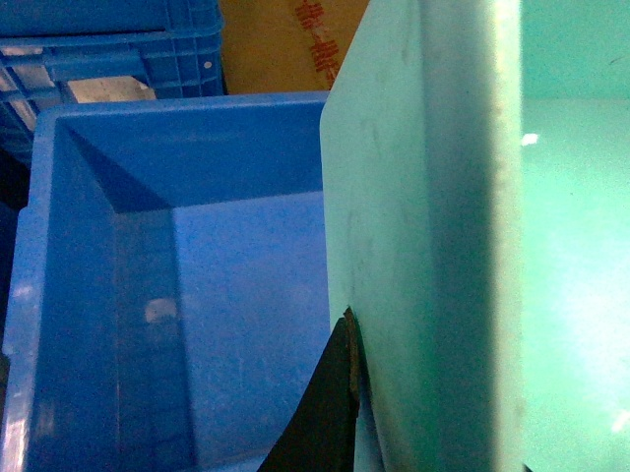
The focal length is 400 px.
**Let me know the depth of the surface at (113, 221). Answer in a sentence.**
From where the picture was taken, the surface at (113, 221) is about 18.6 in away.

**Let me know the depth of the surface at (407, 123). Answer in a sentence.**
From where the picture was taken, the surface at (407, 123) is about 2.5 in away.

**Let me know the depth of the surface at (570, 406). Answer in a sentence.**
From where the picture was taken, the surface at (570, 406) is about 6.2 in away.

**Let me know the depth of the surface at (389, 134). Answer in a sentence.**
From where the picture was taken, the surface at (389, 134) is about 2.8 in away.

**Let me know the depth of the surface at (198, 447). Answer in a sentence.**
From where the picture was taken, the surface at (198, 447) is about 15.5 in away.

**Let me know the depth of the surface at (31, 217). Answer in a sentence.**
From where the picture was taken, the surface at (31, 217) is about 12.0 in away.

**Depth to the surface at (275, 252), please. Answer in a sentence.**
In this image, the depth of the surface at (275, 252) is roughly 20.0 in.

